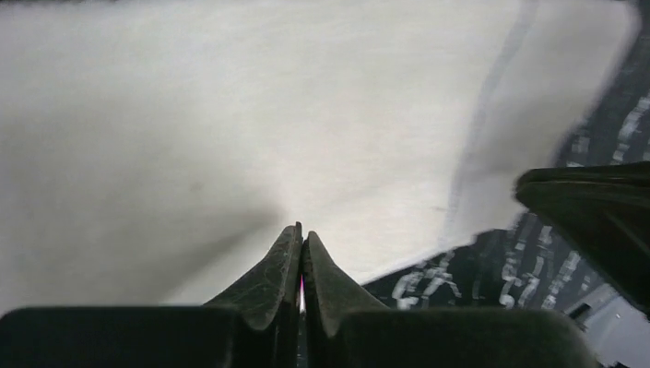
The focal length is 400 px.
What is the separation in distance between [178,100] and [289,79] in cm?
4.3

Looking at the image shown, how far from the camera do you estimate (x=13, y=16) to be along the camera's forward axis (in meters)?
0.106

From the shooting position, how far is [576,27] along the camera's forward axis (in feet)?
0.877

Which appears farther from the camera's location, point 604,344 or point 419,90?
point 604,344

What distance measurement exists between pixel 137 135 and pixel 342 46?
86 mm

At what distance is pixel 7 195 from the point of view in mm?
121

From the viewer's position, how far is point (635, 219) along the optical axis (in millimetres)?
180

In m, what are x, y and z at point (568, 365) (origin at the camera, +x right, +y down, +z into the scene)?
(0.020, 0.015, 0.033)

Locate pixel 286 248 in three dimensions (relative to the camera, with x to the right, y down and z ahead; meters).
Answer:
(-0.012, 0.019, 0.120)

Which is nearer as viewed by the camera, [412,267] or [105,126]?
[105,126]

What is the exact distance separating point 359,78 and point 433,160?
0.257 ft

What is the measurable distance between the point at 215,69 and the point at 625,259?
0.667 feet

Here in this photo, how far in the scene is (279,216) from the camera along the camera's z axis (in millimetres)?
181

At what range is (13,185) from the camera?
0.120m

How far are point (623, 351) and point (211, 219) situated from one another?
0.877 m

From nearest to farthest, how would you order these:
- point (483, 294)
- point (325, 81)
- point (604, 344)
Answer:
point (325, 81)
point (483, 294)
point (604, 344)

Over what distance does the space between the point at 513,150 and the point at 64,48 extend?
0.262 metres

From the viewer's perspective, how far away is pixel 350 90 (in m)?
0.173

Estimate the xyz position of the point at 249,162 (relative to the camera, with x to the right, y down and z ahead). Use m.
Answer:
(-0.031, -0.009, 0.162)

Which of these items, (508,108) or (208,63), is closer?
(208,63)

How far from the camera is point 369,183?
20.3cm

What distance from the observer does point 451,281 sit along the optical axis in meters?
0.324

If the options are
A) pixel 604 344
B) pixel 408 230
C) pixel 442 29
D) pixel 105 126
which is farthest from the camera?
pixel 604 344
